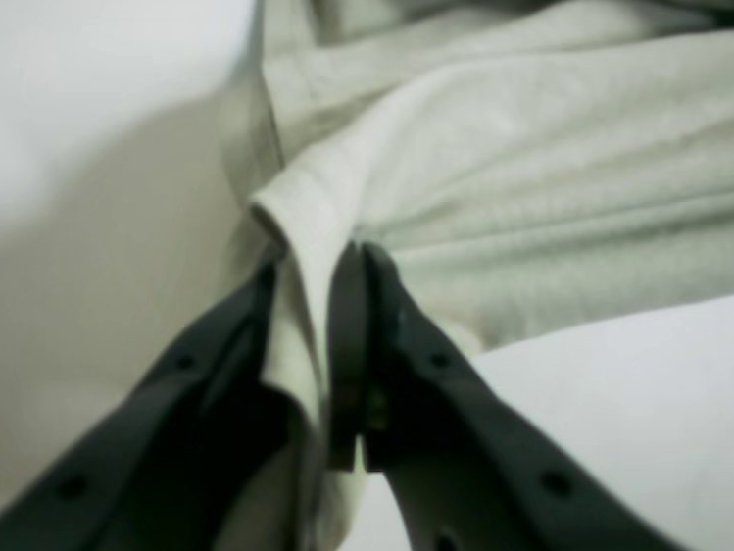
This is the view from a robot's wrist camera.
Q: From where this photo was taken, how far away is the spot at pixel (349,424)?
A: 98 mm
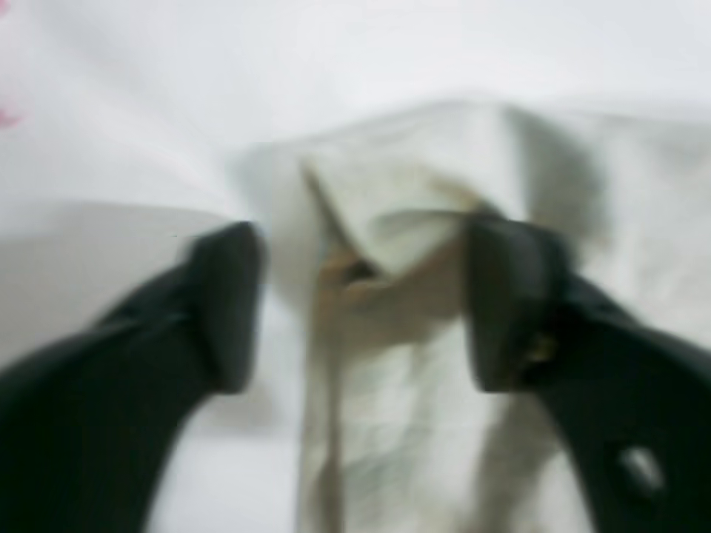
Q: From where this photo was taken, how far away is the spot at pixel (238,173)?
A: 138 mm
